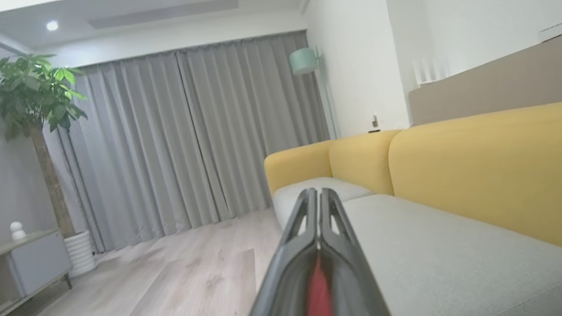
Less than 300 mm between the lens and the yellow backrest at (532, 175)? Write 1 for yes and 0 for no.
0
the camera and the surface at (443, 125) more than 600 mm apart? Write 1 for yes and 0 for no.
1
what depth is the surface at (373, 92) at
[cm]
220.6 cm
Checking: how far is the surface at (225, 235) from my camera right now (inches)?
109.0 in
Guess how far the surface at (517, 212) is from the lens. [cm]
76.6 cm
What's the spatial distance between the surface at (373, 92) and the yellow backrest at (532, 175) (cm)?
160.2 cm
